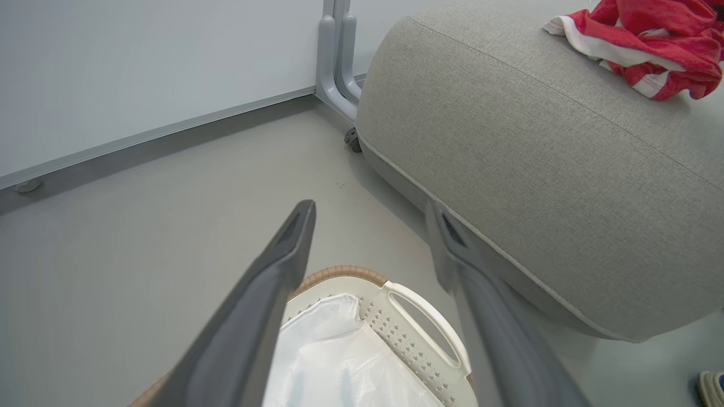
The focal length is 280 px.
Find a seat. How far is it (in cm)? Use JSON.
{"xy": [538, 141], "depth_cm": 31.5}
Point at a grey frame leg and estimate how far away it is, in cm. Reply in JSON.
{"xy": [326, 63], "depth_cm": 65.2}
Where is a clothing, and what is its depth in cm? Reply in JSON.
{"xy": [650, 33], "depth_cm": 26.7}
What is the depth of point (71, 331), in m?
0.331
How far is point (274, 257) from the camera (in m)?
0.078
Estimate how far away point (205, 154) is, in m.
0.573
